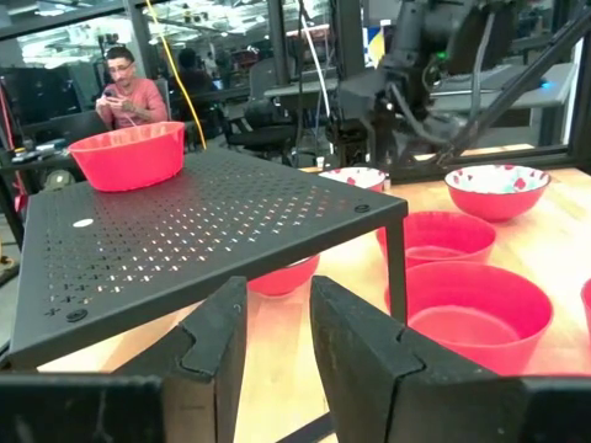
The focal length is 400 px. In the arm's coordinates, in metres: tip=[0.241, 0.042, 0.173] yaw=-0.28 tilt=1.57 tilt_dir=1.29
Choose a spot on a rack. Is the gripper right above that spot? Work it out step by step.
Rack: at (205, 234)
Where the gripper would land: (296, 401)
Gap right in the picture ≈ -0.042 m
Gap up in the picture ≈ 0.145 m
Picture right, in the arm's axes = (cos(yaw), sin(yaw)) = (cos(-0.28), sin(-0.28)) = (0.961, -0.276)
Picture up, in the arm's axes = (-sin(yaw), cos(yaw)) = (0.276, 0.961)
Move = gap right × picture right + gap up × picture up = -0.042 × (0.961, -0.276) + 0.145 × (0.276, 0.961) = (0.000, 0.151) m
Goal = tip + move = (0.241, 0.042) + (0.000, 0.151) = (0.241, 0.193) m
Length of the move = √(0.000² + 0.151²) = 0.151 m
Lined up (within 0.02 m)? 0.151 ≥ 0.02, so no
